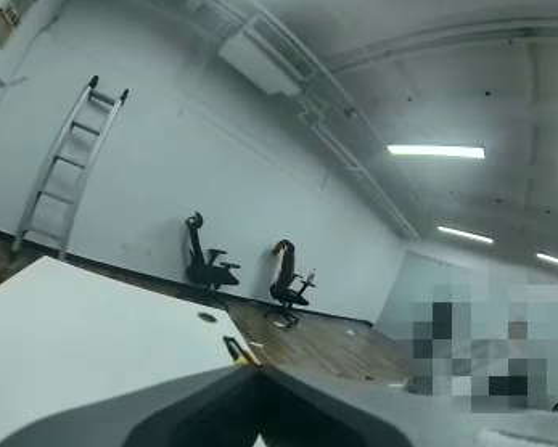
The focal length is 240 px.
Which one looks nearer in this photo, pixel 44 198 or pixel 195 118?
pixel 44 198

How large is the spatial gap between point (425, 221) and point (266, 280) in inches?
177.41

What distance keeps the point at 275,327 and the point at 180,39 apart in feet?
12.298

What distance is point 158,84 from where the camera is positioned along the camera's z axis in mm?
2311

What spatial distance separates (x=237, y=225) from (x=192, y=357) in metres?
2.754

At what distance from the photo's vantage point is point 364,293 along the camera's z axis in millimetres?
5402

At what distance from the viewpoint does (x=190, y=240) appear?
2.823 meters

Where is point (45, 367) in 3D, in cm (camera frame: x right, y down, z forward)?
(-35.5, 21.7, 23.6)

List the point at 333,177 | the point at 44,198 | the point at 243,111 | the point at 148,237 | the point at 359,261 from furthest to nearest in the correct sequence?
the point at 359,261 > the point at 333,177 > the point at 243,111 > the point at 148,237 > the point at 44,198

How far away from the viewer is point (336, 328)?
411.5cm

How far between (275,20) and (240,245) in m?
2.629

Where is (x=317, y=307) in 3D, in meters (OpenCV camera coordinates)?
(0.751, 1.597, 4.433)

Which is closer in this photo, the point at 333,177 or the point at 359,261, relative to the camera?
the point at 333,177

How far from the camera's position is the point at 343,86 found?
307.8cm

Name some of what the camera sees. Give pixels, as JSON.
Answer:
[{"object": "table", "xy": [13, 348]}, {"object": "point", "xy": [254, 380]}]

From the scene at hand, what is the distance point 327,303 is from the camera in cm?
458.0

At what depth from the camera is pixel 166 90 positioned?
237.5cm

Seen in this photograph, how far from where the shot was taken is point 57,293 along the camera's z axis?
424 mm
